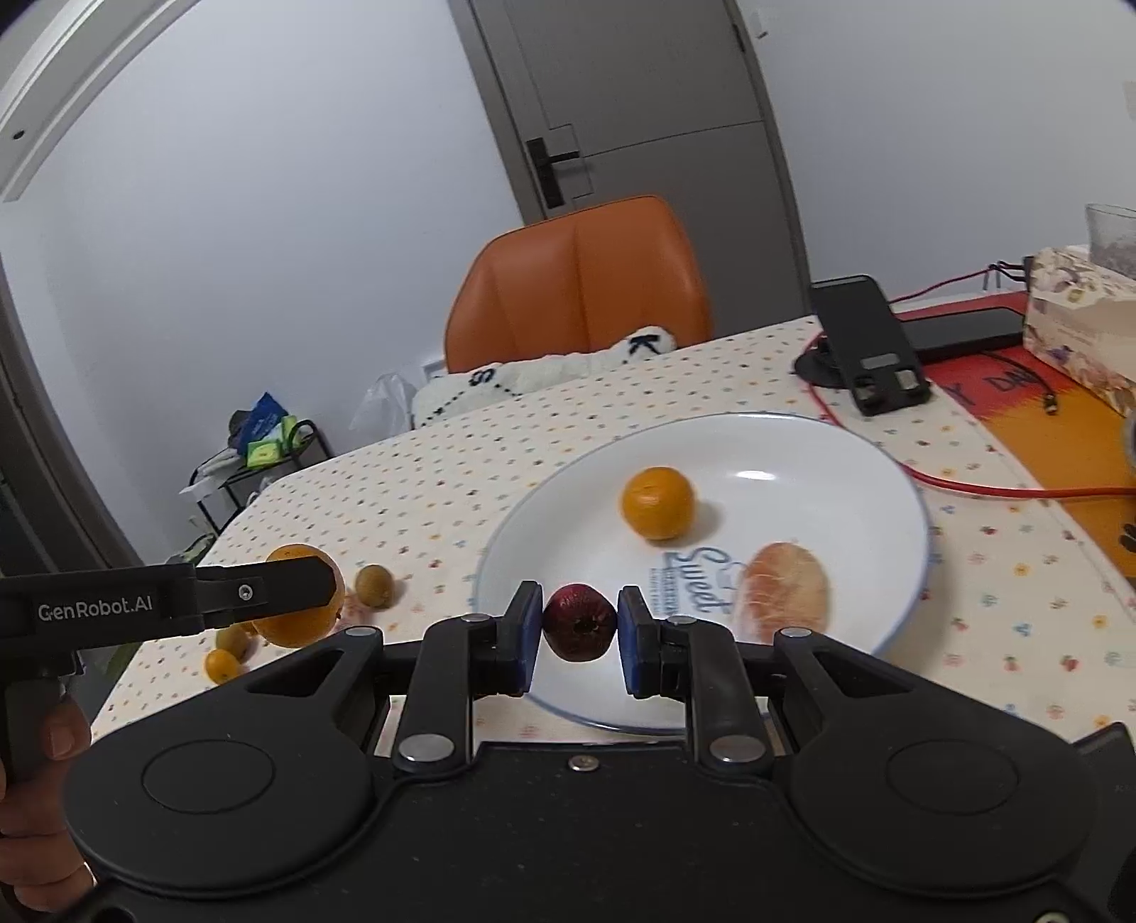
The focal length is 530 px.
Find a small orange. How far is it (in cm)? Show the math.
Pixel: (657, 504)
Edge pixels: (621, 504), (695, 504)
Size in the image = 695 − 621 = 74 px
Actual size ≈ 3.8 cm
Distance from the camera = focal length × actual size ÷ size in the image = 530 × 3.8 ÷ 74 = 27.2 cm
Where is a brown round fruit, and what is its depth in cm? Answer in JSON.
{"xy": [373, 581], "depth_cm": 30.5}
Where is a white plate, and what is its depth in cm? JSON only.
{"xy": [814, 485], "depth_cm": 25.5}
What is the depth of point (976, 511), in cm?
21.8
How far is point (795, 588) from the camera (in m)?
0.201
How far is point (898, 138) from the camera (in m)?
0.822
